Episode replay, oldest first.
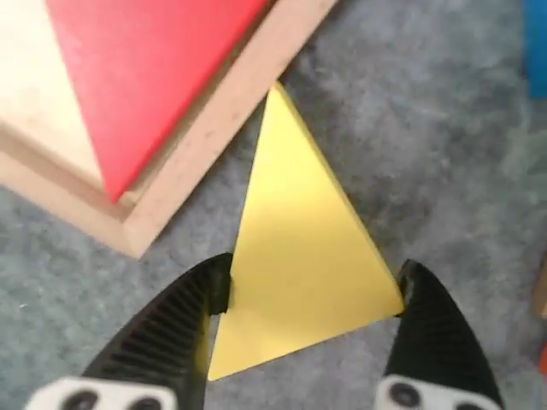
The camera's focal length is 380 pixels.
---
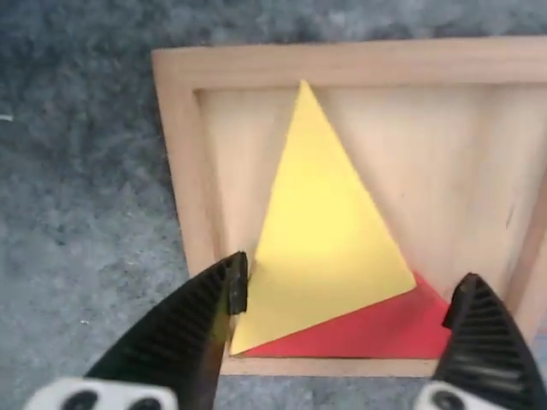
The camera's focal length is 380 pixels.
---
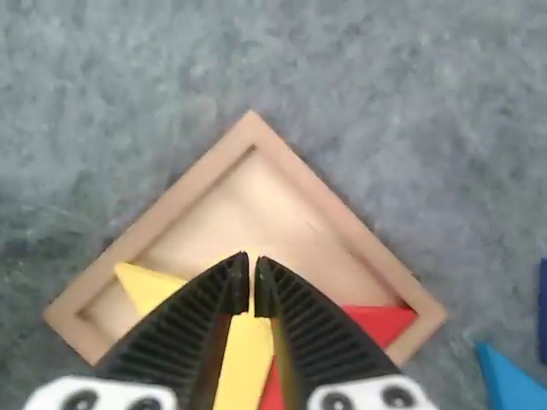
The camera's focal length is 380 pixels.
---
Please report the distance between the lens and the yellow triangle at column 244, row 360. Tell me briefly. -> 157 mm or so.
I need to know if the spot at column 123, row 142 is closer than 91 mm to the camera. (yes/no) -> no
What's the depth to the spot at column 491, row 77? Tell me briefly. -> I'd say 175 mm.
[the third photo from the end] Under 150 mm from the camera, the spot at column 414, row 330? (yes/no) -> yes
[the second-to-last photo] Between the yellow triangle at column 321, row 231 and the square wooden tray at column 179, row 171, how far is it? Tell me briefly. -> 46 mm
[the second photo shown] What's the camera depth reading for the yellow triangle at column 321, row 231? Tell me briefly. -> It's 117 mm away.
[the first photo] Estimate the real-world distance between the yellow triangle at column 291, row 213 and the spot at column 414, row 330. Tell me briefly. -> Straight line: 42 mm.
